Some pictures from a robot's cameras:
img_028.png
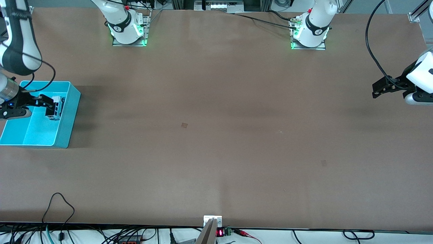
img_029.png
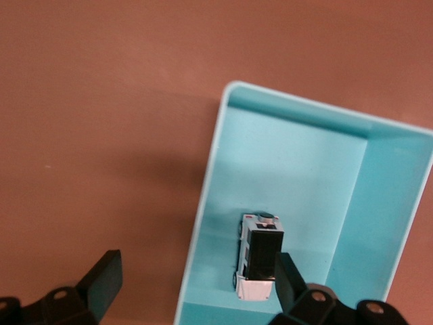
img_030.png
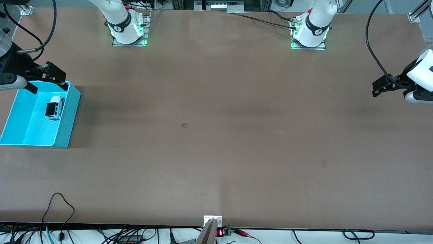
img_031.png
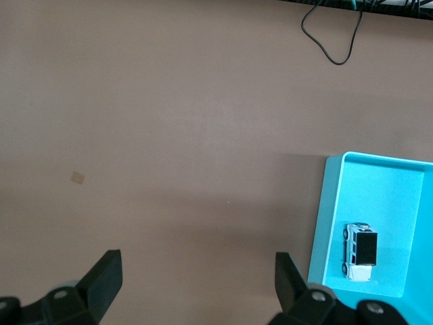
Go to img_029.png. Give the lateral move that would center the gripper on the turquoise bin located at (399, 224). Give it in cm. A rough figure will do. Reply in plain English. For the turquoise bin located at (399, 224): 23 centimeters to the right.
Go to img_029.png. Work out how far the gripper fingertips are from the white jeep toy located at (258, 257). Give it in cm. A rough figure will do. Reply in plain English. Estimated at 19 centimeters.
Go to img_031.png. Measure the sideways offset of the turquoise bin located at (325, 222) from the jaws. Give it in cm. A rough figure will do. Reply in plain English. Maybe 23 centimeters to the right.
